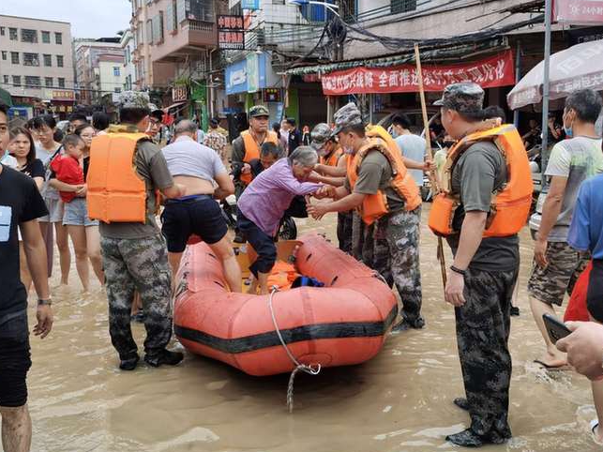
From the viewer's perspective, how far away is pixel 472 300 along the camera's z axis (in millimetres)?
2810

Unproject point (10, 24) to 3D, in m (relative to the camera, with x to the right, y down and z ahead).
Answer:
(-30.72, -21.26, 58.17)

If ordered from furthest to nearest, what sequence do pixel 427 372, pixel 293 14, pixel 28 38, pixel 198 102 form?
1. pixel 28 38
2. pixel 198 102
3. pixel 293 14
4. pixel 427 372

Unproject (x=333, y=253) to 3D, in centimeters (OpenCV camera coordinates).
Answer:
(28, 24, 476)

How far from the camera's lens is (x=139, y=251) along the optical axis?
12.3 ft

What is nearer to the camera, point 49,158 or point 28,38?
point 49,158

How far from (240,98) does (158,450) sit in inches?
938

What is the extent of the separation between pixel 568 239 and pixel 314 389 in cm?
187

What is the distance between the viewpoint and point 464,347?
9.48 ft

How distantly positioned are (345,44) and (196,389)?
15392 mm

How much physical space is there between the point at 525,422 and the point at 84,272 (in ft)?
15.3

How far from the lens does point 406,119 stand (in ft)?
22.9

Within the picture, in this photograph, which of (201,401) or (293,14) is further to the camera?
(293,14)

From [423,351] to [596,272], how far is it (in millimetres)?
1914

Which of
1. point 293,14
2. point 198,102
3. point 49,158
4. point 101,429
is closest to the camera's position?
point 101,429

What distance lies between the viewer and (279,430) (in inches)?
121

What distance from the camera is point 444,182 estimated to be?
2874 millimetres

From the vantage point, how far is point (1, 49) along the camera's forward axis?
5759cm

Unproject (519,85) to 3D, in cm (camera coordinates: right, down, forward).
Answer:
(351, -226, 879)

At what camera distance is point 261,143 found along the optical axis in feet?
23.1

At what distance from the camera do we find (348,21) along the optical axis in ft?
58.2

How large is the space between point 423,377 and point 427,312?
140 cm

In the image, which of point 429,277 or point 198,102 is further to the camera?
point 198,102
